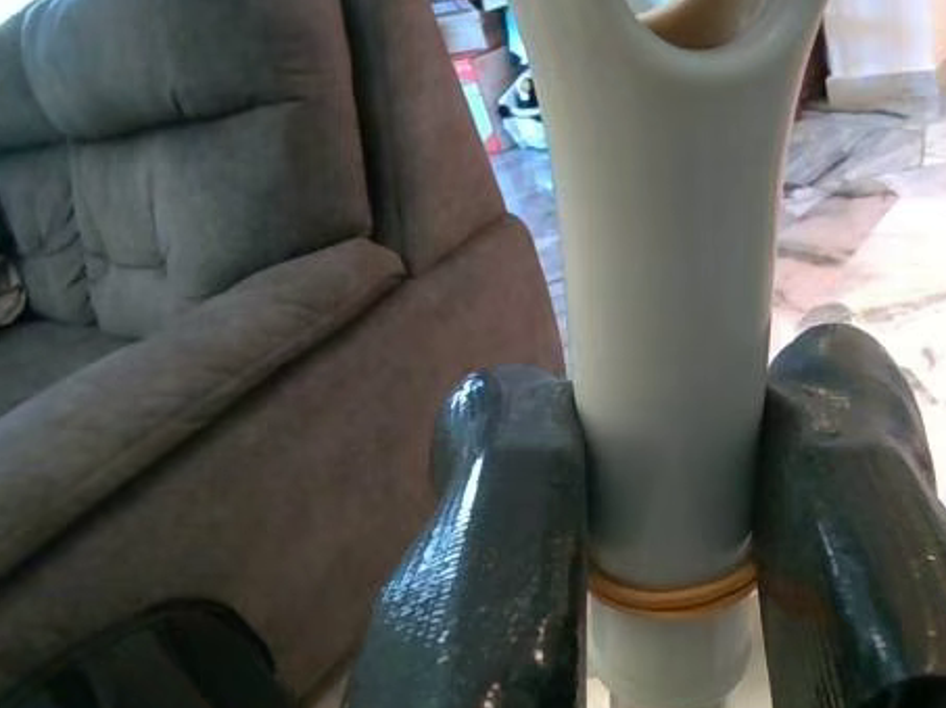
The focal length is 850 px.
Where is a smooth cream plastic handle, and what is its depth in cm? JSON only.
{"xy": [669, 103], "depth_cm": 6.5}
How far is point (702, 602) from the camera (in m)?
0.097
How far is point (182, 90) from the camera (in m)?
0.980
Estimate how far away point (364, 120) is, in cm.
101.8
